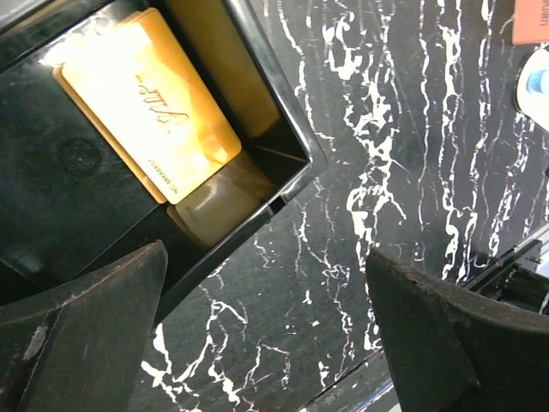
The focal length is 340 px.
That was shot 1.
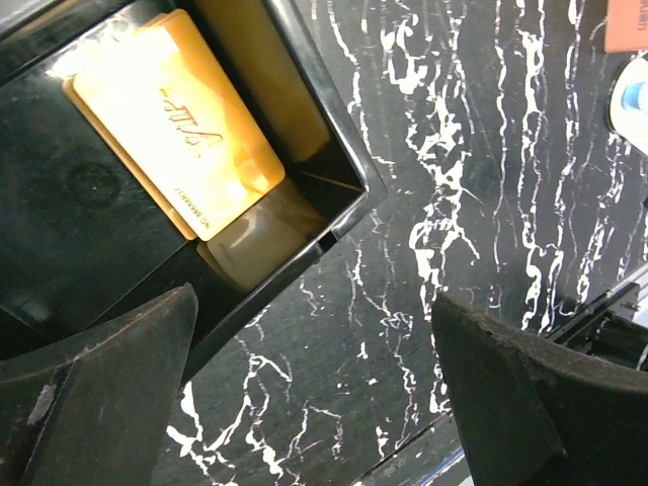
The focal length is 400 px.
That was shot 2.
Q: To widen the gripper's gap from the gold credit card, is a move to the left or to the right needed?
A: right
